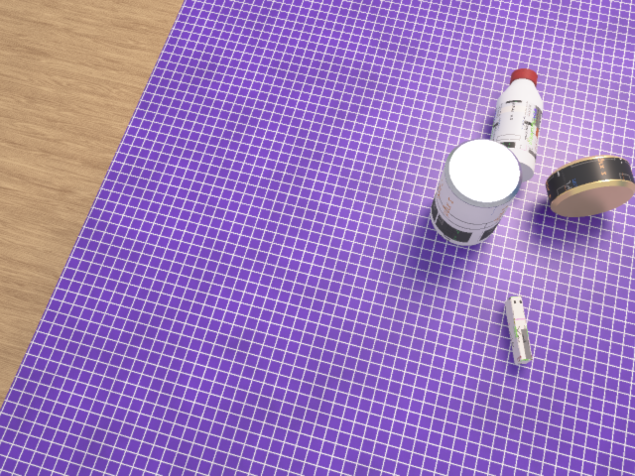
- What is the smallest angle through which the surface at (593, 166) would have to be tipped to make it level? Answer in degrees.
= 14
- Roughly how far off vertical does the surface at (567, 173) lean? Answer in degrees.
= 40
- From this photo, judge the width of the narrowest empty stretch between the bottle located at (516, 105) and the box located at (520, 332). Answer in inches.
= 5.4
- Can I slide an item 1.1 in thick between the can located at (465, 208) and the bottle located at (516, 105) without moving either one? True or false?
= False.
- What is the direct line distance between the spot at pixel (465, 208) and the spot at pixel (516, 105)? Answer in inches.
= 6.6
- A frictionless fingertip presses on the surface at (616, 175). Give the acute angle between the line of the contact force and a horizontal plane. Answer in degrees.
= 76
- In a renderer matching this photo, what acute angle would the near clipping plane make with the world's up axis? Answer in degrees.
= 69
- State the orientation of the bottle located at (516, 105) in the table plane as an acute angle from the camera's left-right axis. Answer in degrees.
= 76
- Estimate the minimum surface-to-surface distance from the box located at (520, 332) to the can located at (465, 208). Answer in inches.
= 2.7
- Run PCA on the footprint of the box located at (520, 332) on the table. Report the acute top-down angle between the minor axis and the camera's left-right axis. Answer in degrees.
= 2
